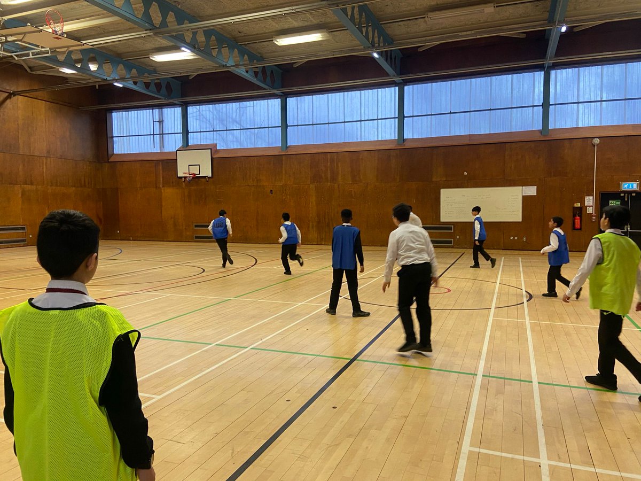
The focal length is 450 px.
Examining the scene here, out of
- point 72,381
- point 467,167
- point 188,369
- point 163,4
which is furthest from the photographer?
point 467,167

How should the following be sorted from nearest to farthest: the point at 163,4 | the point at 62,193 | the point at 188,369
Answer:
the point at 188,369 < the point at 163,4 < the point at 62,193

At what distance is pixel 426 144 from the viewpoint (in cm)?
1739

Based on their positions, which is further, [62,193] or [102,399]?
[62,193]

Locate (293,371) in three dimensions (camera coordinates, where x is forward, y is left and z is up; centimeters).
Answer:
(467, 28, -136)

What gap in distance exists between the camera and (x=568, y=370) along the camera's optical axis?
4.67 meters

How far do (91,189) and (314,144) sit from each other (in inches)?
466

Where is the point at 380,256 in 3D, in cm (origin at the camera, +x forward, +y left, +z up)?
(1588, -211, -56)

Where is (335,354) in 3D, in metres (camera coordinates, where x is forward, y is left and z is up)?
(5.20, -0.17, -1.32)

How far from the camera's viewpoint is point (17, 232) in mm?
19406

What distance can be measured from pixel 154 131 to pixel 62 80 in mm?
4347

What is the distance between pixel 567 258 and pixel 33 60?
1869 centimetres

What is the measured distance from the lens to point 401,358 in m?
5.05

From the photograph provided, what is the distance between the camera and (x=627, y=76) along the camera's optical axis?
14.9m

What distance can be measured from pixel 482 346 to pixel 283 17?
1169 centimetres

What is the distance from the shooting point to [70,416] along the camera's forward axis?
1.36m

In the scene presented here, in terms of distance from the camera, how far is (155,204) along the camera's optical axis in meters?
22.0

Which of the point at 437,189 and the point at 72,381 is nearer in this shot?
the point at 72,381

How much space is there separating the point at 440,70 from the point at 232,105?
924 cm

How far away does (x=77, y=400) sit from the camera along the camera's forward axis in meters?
1.35

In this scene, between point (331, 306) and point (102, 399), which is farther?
point (331, 306)

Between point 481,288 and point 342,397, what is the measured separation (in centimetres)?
630

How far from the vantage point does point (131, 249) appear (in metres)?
18.6
